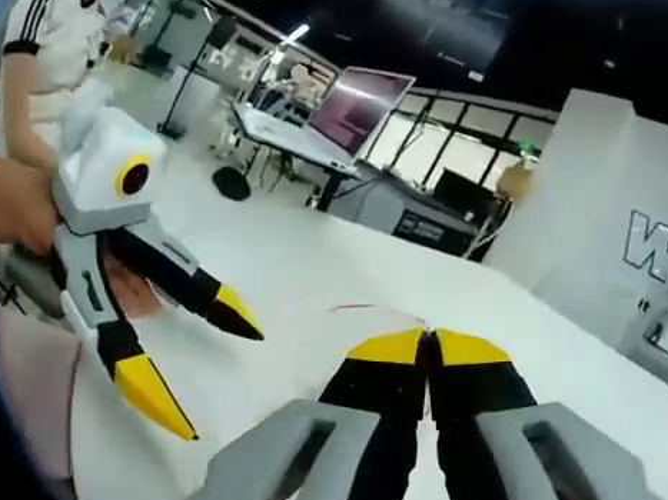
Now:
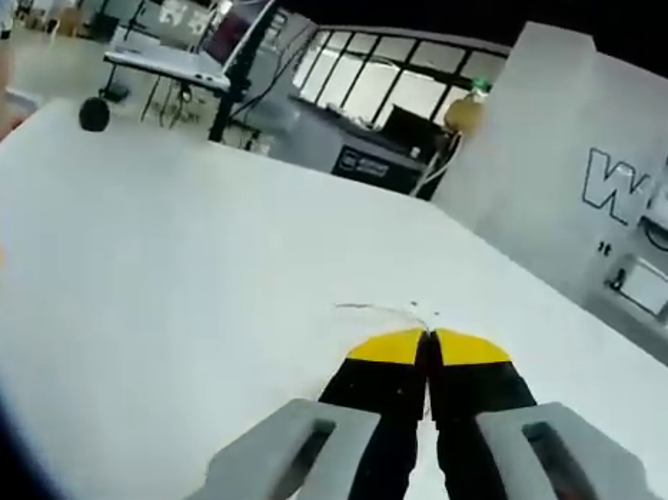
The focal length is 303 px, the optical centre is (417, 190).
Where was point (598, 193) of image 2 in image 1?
[638, 254]
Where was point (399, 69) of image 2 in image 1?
[450, 131]
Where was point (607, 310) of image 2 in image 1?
[643, 360]
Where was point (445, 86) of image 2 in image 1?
[494, 150]
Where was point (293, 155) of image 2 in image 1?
[356, 214]
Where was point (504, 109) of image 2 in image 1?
[551, 175]
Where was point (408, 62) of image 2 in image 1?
[458, 124]
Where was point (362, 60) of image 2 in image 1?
[413, 121]
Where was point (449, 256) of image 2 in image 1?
[524, 316]
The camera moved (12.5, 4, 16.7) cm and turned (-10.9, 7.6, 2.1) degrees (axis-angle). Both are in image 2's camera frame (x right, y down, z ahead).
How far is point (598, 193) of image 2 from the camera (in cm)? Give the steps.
Same point in image 1: (638, 254)
Lens distortion: too large to triangulate
Estimated depth ≈ 220.2 cm
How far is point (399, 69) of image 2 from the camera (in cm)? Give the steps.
Same point in image 1: (450, 131)
Lens distortion: too large to triangulate
Estimated depth ≈ 435.1 cm
